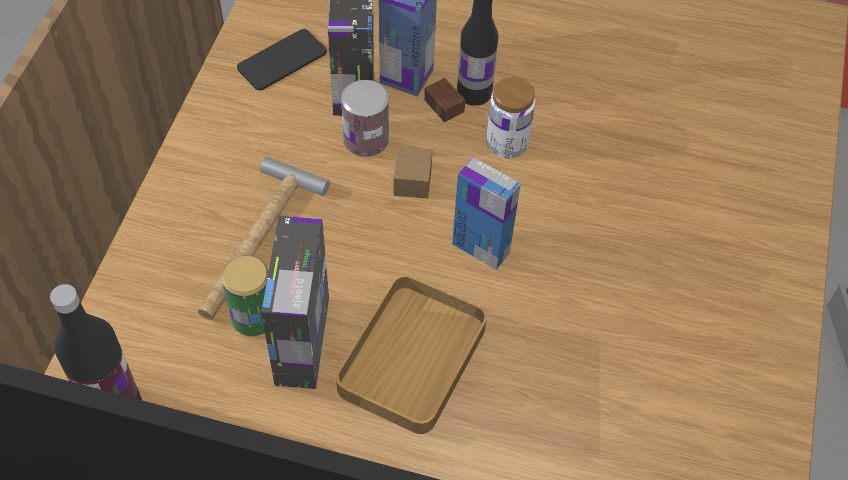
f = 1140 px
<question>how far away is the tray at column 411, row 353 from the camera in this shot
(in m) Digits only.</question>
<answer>1.64</answer>
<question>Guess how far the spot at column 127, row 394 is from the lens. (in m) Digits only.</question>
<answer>1.51</answer>
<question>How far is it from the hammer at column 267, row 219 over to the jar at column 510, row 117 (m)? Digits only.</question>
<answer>0.40</answer>
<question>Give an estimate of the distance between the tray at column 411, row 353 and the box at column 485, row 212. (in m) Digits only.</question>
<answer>0.23</answer>
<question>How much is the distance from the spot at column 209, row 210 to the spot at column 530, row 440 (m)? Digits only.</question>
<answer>0.61</answer>
